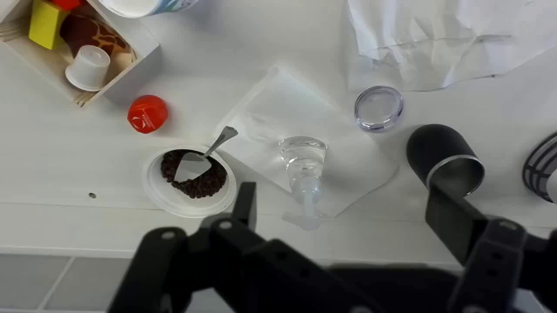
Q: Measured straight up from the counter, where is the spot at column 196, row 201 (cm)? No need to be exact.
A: 3 cm.
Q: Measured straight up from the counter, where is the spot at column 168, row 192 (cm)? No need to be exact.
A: 3 cm.
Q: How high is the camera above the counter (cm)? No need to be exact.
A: 47 cm.
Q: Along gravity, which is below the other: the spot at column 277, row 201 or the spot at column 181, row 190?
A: The spot at column 277, row 201.
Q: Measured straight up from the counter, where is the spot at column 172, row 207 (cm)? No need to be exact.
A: 5 cm.
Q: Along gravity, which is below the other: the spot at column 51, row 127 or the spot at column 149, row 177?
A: The spot at column 51, row 127.
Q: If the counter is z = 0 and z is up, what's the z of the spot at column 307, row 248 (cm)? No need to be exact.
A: 6 cm.
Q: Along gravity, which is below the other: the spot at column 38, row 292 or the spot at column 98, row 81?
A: The spot at column 98, row 81.
